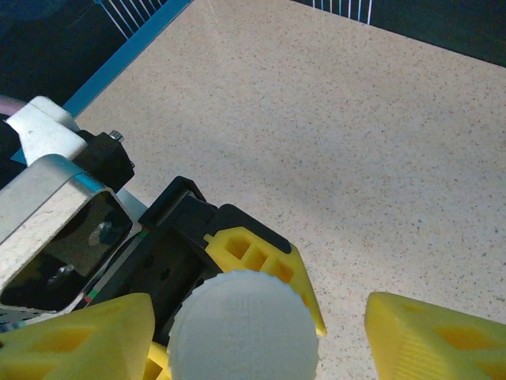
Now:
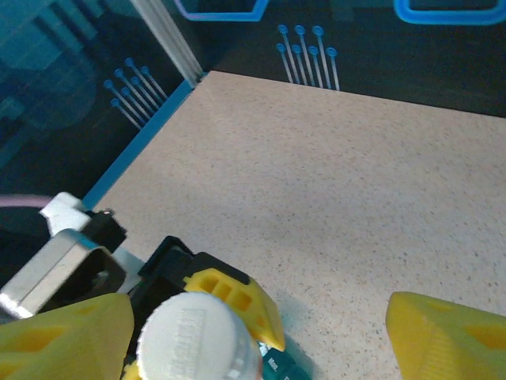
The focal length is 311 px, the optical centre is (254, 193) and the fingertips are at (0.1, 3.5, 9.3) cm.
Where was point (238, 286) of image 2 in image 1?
[276, 253]
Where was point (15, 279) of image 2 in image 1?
out of view
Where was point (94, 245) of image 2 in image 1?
[98, 186]
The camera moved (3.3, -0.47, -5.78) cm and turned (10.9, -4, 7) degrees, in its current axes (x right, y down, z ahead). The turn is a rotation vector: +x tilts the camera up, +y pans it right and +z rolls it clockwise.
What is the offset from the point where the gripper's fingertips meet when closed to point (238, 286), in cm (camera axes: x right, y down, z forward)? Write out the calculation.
In image 1: (276, 253)
Lens distortion: small
With the camera's turn undone = (276, 253) rotated by (-10.9, 4, -7) degrees = (311, 313)
Shift in x = 311 - 238 = 73 px
Pixels from centre = 311 - 254 = 57 px
Depth = (focal length * move right - pixels from centre * move ahead) / shift = (311 * 3.3 - 57 * (-5.78)) / 73 = (1026.3 - (-329.46)) / 73 = 1355.76 / 73 = 18.6 cm
Right of the camera = (x - centre x) * depth / focal length = (238 - 254) * 18.6 / 311 = -1.0 cm
Down from the camera = (y - centre y) * depth / focal length = (286 - 193) * 18.6 / 311 = 5.6 cm
Offset = (right, down, depth) - fingertips = (-1.0, 5.6, 18.6) - (0.1, 3.5, 9.3) = (-1.1, 2.1, 9.3) cm
Would the fingertips close on that exact spot? no
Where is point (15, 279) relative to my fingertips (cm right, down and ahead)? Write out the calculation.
In image 1: out of view, so can't triangulate
Depth: about 13.4 cm
Right of the camera = (x - centre x) * depth / focal length = (15 - 254) * 13.4 / 311 = -10.3 cm
Down from the camera = (y - centre y) * depth / focal length = (279 - 193) * 13.4 / 311 = 3.7 cm
Offset = (right, down, depth) - fingertips = (-10.3, 3.7, 13.4) - (0.1, 3.5, 9.3) = (-10.4, 0.2, 4.1) cm
Would the fingertips close on that exact spot? no
